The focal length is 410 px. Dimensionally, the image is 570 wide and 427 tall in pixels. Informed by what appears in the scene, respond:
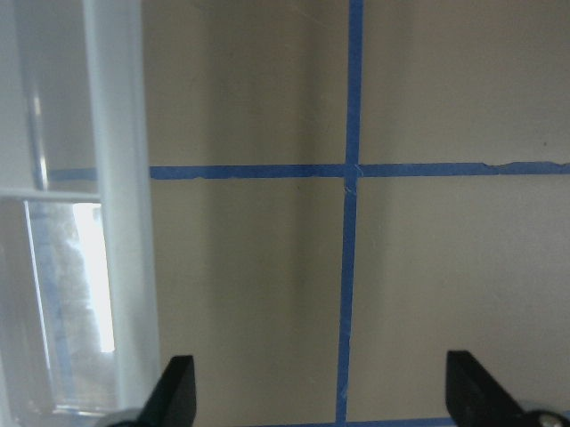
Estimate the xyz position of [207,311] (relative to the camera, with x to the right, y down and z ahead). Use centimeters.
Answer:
(-6.6, 8.2, 34.4)

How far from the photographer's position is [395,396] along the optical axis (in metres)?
0.38

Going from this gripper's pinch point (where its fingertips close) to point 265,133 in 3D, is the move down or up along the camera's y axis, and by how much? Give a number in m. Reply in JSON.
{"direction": "up", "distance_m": 0.117}

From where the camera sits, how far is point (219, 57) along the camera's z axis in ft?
0.95

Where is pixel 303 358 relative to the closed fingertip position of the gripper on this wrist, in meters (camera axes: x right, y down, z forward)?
(0.003, 0.069, 0.201)

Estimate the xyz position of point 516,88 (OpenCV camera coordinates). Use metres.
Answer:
(0.169, -0.093, 0.305)

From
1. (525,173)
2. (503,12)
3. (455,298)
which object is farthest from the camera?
(455,298)

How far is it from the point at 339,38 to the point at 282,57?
0.137 feet

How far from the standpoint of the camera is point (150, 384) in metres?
0.36

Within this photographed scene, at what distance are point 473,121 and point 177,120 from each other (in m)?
0.22

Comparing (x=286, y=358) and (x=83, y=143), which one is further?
(x=286, y=358)

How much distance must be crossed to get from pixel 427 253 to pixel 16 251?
0.33 meters

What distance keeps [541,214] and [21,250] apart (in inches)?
16.27

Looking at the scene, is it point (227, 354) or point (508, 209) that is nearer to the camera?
point (508, 209)

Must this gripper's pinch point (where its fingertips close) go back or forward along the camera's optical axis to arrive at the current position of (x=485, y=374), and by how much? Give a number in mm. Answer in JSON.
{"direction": "back", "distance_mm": 35}

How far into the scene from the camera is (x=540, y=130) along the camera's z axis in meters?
0.32

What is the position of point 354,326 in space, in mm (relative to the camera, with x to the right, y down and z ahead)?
(57, 97, 355)

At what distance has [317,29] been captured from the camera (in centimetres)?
28.8

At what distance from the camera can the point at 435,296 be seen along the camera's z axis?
0.35 m

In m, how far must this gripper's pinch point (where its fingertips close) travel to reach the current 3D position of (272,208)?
0.17

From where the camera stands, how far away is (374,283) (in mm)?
344

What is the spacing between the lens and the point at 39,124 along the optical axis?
0.970 ft

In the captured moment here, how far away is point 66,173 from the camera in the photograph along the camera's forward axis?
1.006ft

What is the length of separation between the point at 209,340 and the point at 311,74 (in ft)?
0.76

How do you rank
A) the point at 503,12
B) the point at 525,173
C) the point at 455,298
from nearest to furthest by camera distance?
the point at 503,12 < the point at 525,173 < the point at 455,298

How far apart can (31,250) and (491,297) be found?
1.237 feet

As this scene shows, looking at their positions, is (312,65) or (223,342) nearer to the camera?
(312,65)
